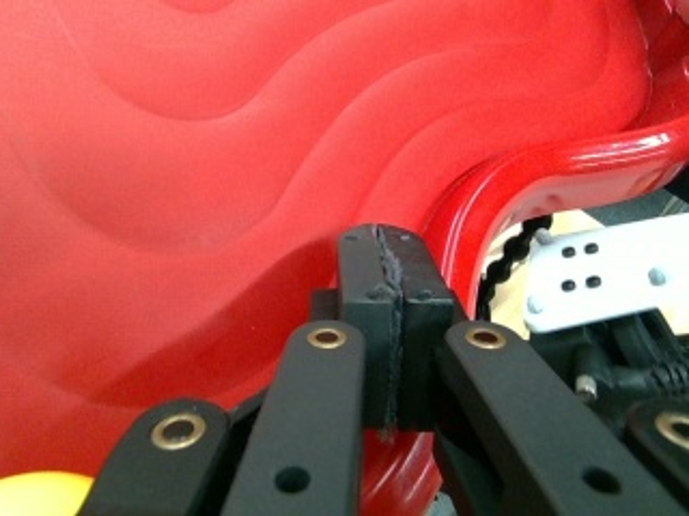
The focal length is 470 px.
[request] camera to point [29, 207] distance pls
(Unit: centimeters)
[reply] 8.5
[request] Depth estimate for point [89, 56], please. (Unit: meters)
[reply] 0.093
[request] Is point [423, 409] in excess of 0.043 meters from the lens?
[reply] Yep
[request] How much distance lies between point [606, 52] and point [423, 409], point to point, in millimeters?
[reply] 157
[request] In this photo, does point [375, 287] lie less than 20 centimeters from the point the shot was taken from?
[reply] Yep
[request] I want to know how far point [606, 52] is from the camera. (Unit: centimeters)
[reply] 17.1
